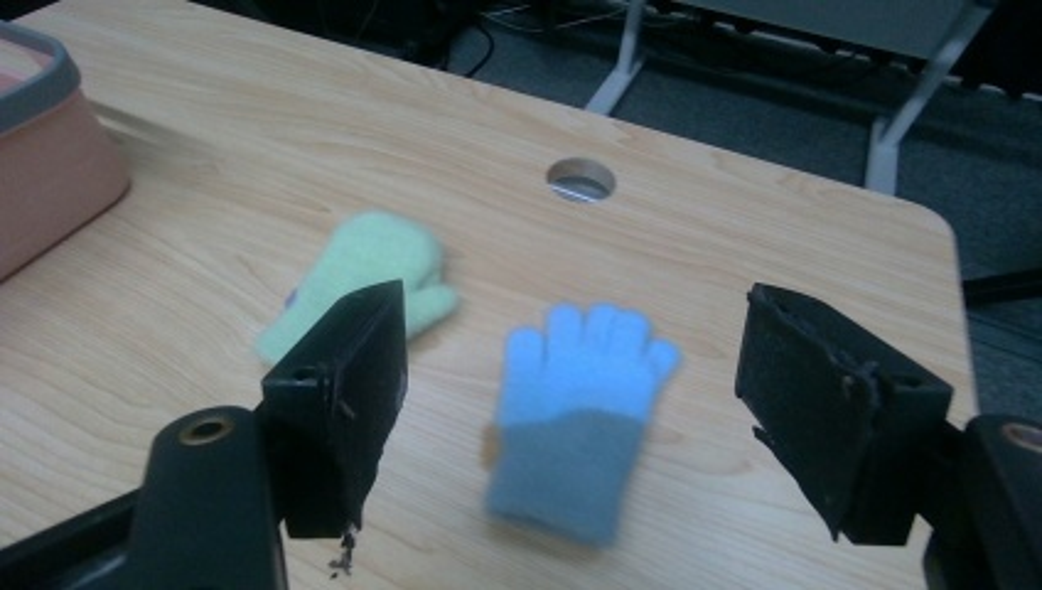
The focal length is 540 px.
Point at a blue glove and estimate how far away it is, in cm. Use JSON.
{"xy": [588, 372], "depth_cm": 26.9}
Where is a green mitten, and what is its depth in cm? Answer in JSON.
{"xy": [382, 249], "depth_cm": 29.9}
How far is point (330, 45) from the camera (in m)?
0.484
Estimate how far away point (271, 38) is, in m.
0.488
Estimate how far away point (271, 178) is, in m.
0.368
